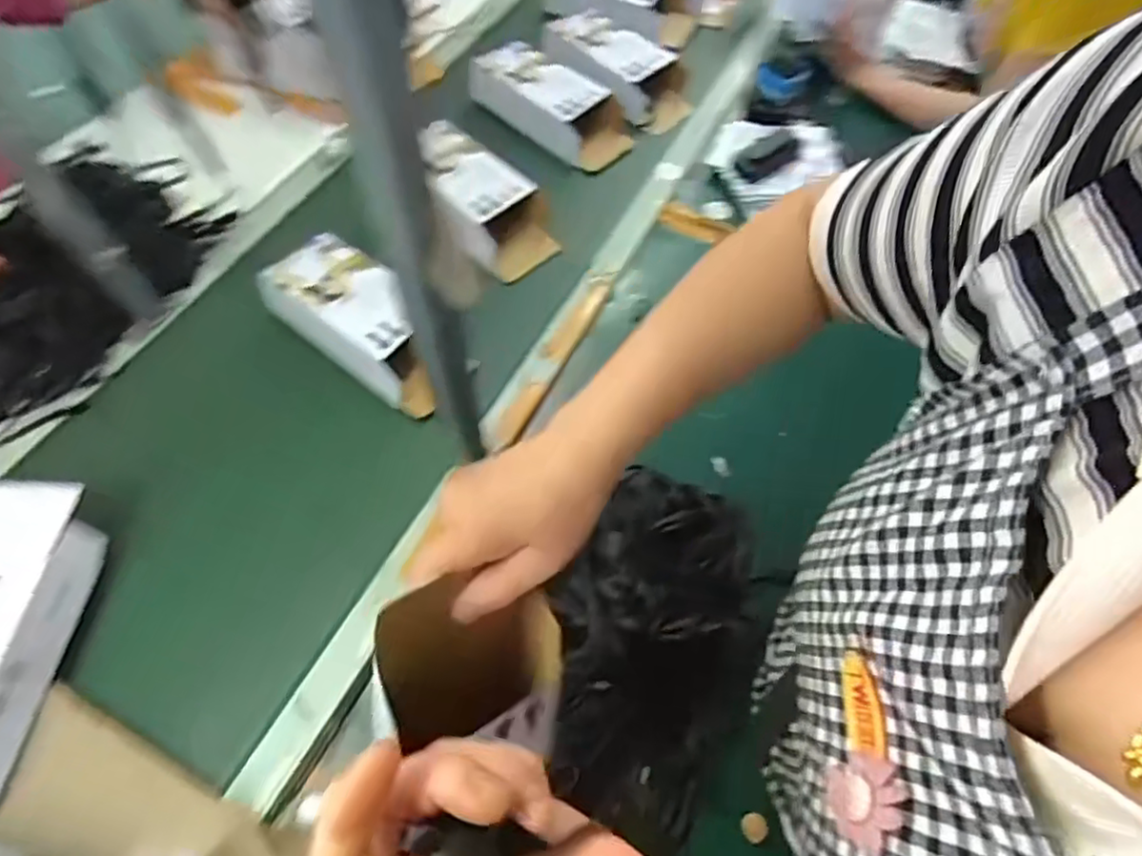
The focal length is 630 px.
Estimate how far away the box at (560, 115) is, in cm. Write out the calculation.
Edges: (477, 56), (626, 152)
Real size ≈ 26.7 cm
Size in pixels = √((626 − 477)² + (152 − 56)²) = 177 px
Distance = focal length × real size ÷ size in pixels = 630 × 26.7 ÷ 177 = 95.0 cm
